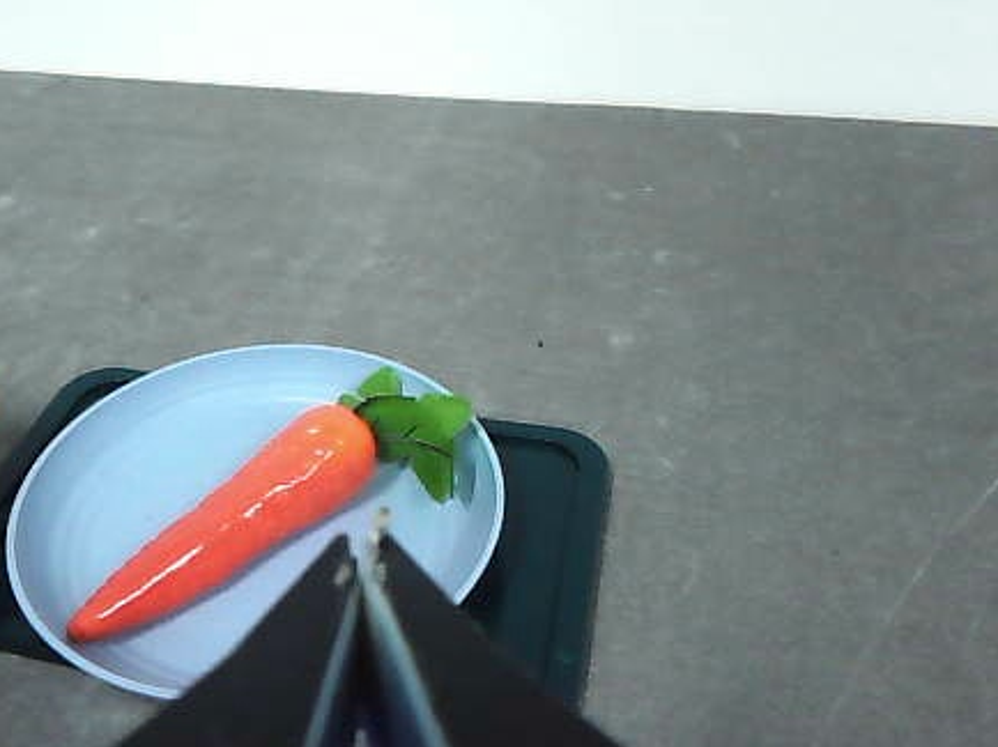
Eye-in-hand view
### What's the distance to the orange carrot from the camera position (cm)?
It's roughly 41.5 centimeters from the lens.

